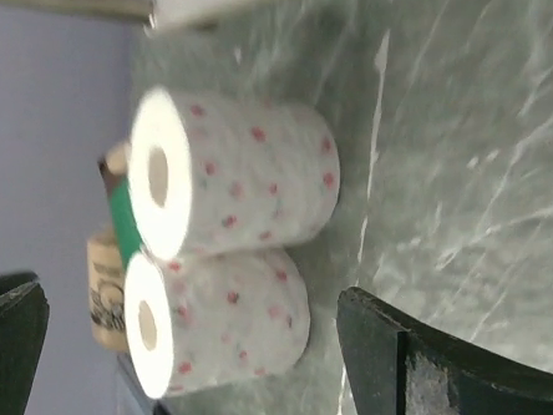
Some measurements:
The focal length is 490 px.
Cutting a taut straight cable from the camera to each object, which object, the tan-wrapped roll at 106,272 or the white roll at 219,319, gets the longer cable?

the tan-wrapped roll

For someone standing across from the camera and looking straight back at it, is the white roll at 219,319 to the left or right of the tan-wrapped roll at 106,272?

left

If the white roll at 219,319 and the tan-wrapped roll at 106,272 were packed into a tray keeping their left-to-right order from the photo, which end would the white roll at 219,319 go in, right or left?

right

